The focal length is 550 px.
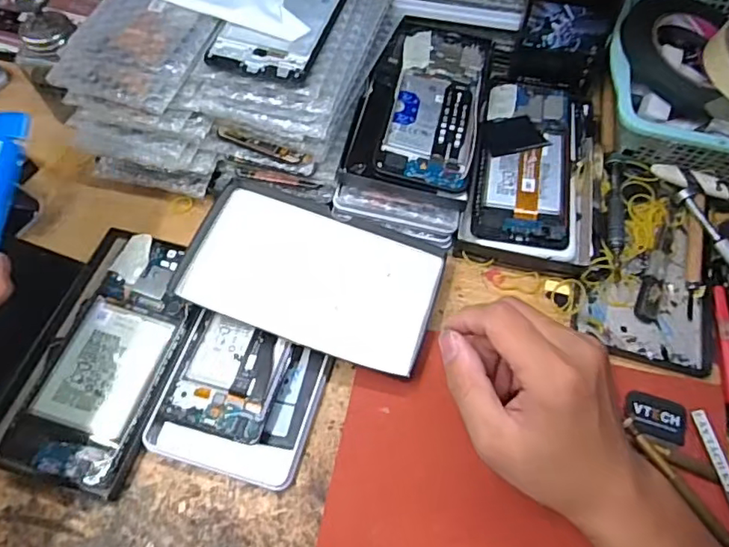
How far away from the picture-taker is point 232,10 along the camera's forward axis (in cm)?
38.0

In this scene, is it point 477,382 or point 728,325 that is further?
point 728,325

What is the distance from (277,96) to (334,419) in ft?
0.731

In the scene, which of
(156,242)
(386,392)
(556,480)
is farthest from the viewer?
(156,242)

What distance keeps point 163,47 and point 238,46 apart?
0.052 metres

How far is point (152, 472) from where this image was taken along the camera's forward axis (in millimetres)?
384

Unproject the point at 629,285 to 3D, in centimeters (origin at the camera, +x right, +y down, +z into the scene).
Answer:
(20.6, 0.8, 41.8)

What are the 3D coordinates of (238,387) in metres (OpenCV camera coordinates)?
(-0.082, 0.073, 0.386)

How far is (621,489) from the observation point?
0.290 metres

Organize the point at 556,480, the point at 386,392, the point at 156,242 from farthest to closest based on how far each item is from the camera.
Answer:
the point at 156,242
the point at 386,392
the point at 556,480

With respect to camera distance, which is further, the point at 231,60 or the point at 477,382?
the point at 231,60

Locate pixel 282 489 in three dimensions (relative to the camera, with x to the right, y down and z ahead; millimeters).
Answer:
(-51, 134, 375)

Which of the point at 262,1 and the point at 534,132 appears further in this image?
the point at 534,132

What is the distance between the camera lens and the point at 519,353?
0.292 m

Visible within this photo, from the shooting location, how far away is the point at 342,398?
0.398 metres

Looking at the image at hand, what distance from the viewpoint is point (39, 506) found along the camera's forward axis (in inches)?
14.86

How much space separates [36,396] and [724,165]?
0.530 m

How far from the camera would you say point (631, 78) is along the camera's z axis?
1.364ft

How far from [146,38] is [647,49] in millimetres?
385

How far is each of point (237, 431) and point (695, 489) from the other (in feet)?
0.956

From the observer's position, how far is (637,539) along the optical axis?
0.289 m

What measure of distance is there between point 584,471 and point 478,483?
0.293 feet

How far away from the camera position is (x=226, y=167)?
43.1 centimetres
